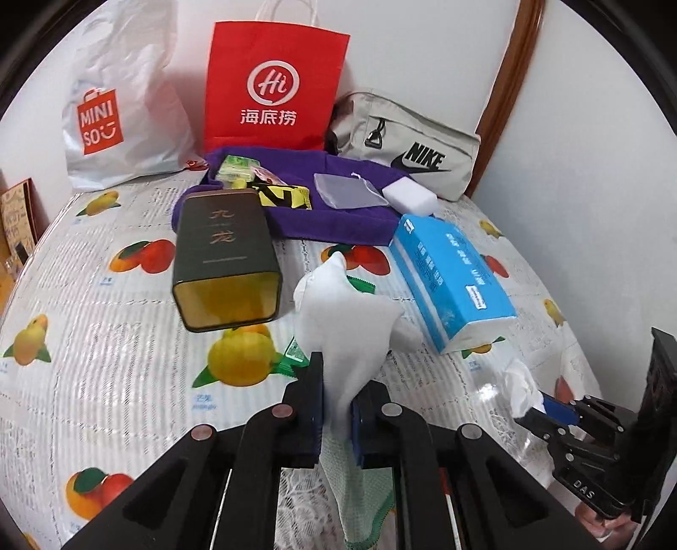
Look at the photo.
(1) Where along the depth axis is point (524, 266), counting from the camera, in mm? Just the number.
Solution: 430
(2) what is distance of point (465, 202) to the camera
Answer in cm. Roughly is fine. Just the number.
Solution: 56
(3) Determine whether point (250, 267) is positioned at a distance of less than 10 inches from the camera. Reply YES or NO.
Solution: YES
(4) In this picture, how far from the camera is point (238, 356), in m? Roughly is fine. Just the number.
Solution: 0.19
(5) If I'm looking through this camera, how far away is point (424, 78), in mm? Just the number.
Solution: 448
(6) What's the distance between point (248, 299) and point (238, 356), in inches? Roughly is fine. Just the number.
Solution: 2
